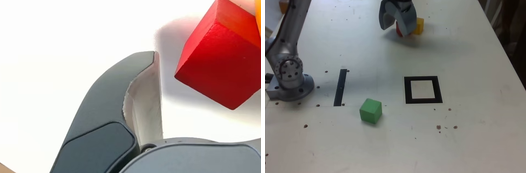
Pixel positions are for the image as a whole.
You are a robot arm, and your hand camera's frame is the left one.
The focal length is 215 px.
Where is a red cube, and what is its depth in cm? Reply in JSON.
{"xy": [227, 65], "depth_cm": 10.4}
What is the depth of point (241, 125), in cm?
18.0
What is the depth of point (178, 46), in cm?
15.1
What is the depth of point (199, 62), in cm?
10.7
